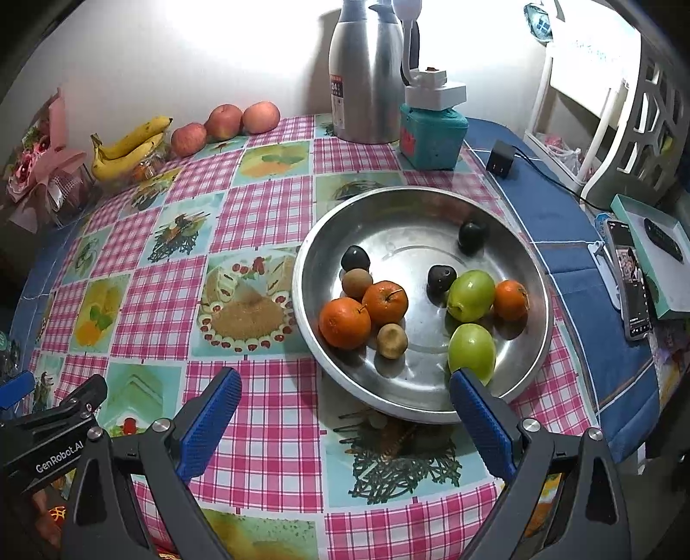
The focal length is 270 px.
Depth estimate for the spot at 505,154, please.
12.0 inches
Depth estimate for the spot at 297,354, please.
8.3 inches
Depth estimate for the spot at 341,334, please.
7.2 inches
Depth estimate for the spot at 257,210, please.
12.0 inches
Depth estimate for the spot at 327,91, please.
16.6 inches
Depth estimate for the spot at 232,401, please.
3.9 inches
